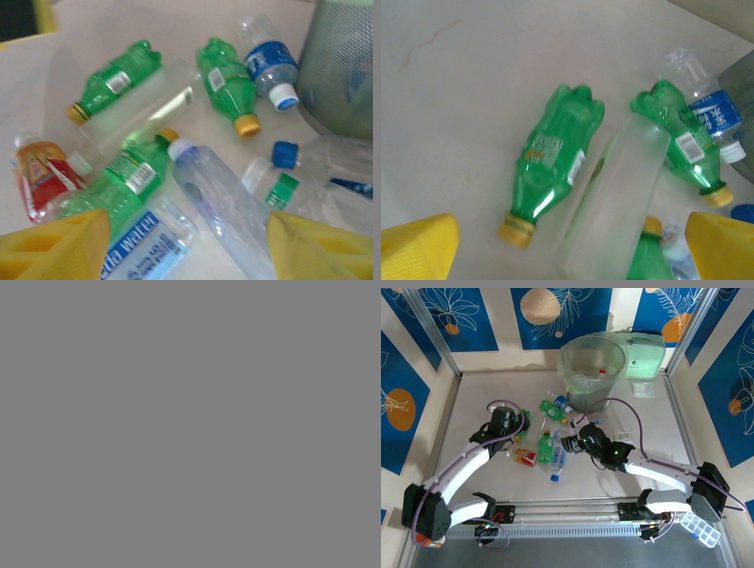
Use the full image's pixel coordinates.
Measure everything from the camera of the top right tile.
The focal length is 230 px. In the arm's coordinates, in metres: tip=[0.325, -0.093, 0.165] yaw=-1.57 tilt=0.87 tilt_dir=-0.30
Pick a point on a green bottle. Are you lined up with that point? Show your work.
Green bottle: pixel (556, 151)
Going straight down, the gripper lands at: (529, 226)
Gap right in the picture: about 0.017 m
Gap up in the picture: about 0.060 m
Picture right, in the arm's axes = (cos(yaw), sin(yaw)) = (cos(-1.57), sin(-1.57)) = (0.001, -1.000)
Picture up, in the arm's axes = (-sin(yaw), cos(yaw)) = (1.000, 0.001)
Move = gap right * picture right + gap up * picture up = 0.017 * (0.001, -1.000) + 0.060 * (1.000, 0.001) = (0.060, -0.017) m
New position = tip + move = (0.325, -0.093) + (0.060, -0.017) = (0.385, -0.110) m
Distance to move = sqrt(0.060^2 + (-0.017)^2) = 0.062 m
Lined up (within 0.02 m)? 0.062 >= 0.02, so no
